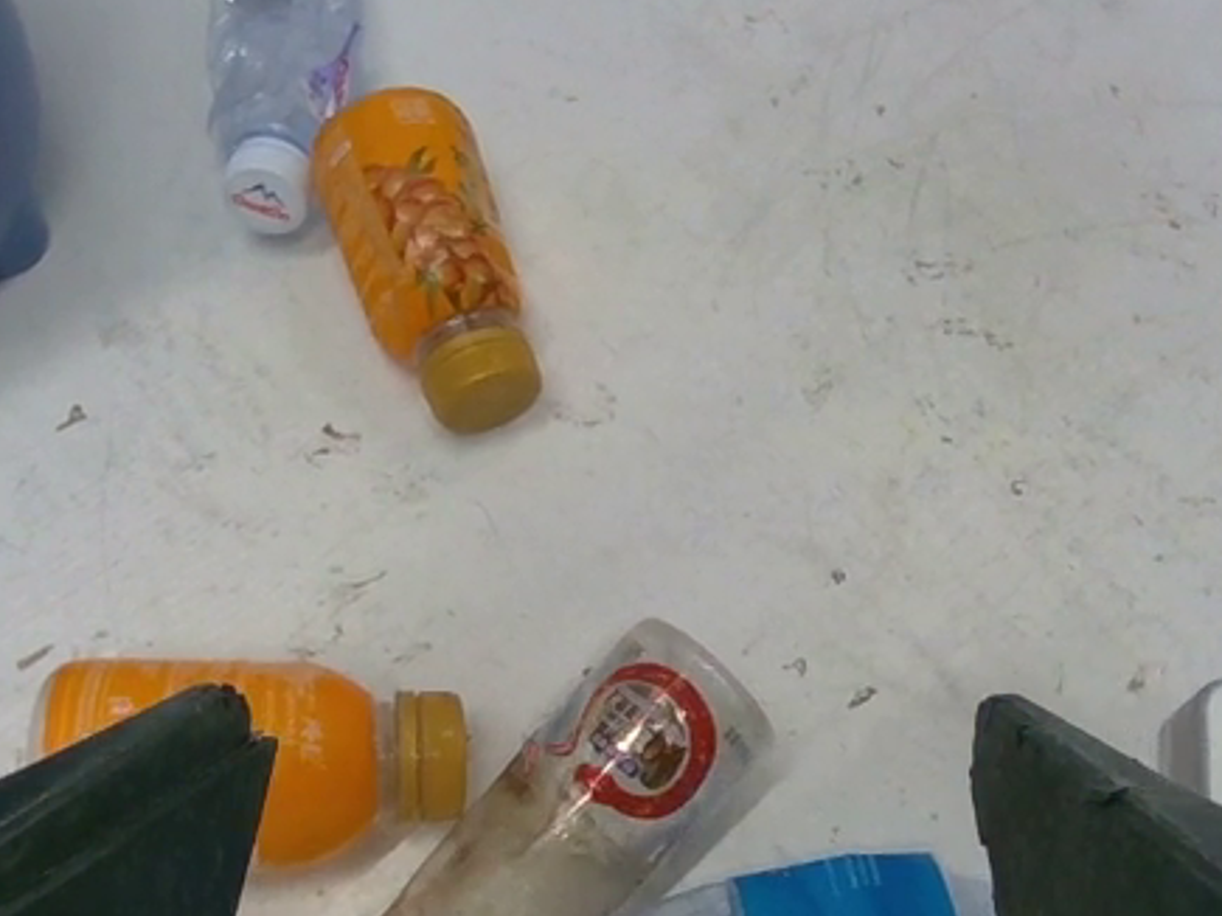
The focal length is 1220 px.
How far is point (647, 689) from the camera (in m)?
0.35
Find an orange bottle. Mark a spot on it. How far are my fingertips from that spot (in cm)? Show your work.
Where the fingertips would meet: at (609, 715), depth ≈ 14.9 cm
Orange bottle: at (397, 167), depth ≈ 41.2 cm
Ahead = object depth − fingertip depth = 41.2 − 14.9 = 26.3 cm
Right of the fingertips ≈ -8.1 cm
Down from the fingertips ≈ -15.6 cm
Total distance = √(ahead² + right² + down²) = √(26.3² + (-8.1)² + (-15.6)²) = 31.6 cm
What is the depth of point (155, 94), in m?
0.50
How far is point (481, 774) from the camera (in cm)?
39.3
